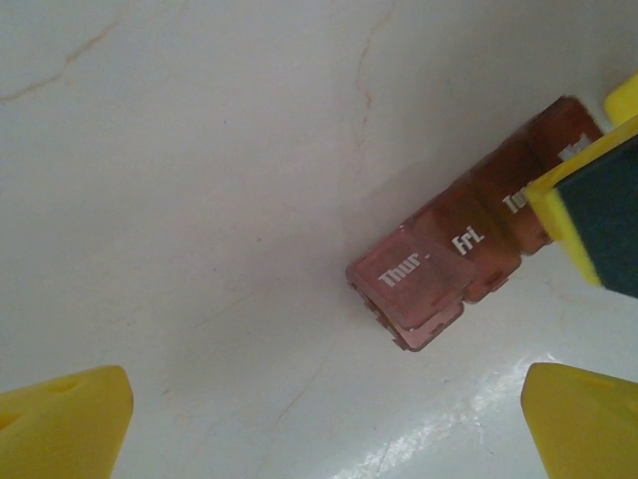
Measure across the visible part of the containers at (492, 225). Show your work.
Actual size ≈ 4.0 cm
Edge pixels: (456, 181), (521, 262)
Apparent size = √((521 − 456)² + (262 − 181)²) = 104 px
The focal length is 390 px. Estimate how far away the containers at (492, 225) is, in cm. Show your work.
Distance = focal length × actual size / apparent size = 390 × 4.0 / 104 = 15.0 cm
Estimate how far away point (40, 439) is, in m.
0.07
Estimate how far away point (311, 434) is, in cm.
15.5
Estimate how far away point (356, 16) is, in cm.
16.7
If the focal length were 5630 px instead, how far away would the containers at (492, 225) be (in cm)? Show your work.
Distance = focal length × actual size / apparent size = 5630 × 4.0 / 104 = 216.5 cm
